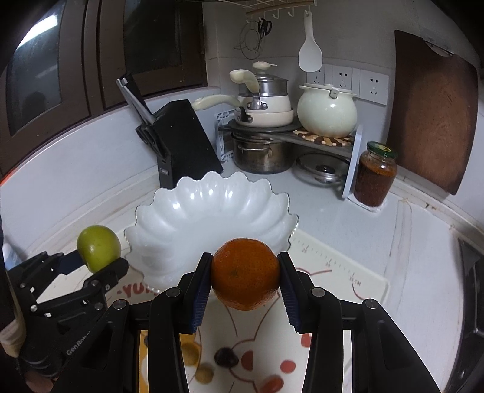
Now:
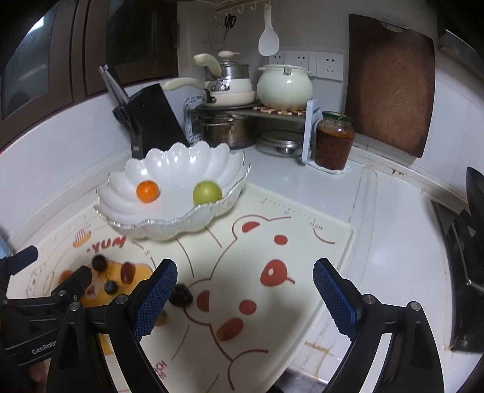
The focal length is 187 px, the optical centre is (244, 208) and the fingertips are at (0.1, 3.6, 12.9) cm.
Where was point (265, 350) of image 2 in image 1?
out of view
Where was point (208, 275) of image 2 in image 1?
[252, 336]
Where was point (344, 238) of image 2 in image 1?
[379, 293]
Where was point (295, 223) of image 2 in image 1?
[336, 277]
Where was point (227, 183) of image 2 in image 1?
[269, 226]
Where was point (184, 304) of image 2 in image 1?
[229, 365]
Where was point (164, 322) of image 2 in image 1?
[211, 380]
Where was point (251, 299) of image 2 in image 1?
[291, 359]
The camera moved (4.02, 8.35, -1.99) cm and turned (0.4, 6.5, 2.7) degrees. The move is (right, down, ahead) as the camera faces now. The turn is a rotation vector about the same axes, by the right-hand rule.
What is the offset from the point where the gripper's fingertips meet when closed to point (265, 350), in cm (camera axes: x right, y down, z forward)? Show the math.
Match in image 1: out of view, so can't triangulate
Depth by eye ≈ 14.6 cm
Right of the camera ≈ 2.1 cm
Down from the camera ≈ 14.3 cm
From the fingertips = (right, down, depth) − fingertips = (2.1, 14.3, 14.6) − (0.1, 3.6, 12.9) = (2.0, 10.7, 1.7) cm
Would closing now pinch that exact spot? no
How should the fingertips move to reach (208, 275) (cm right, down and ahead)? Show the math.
Match in image 1: (252, 336)
Lens distortion: too large to triangulate
Depth by eye ≈ 22.1 cm
Right of the camera ≈ -4.6 cm
Down from the camera ≈ 8.5 cm
From the fingertips = (right, down, depth) − fingertips = (-4.6, 8.5, 22.1) − (0.1, 3.6, 12.9) = (-4.7, 4.9, 9.2) cm
Would closing now pinch that exact spot? no
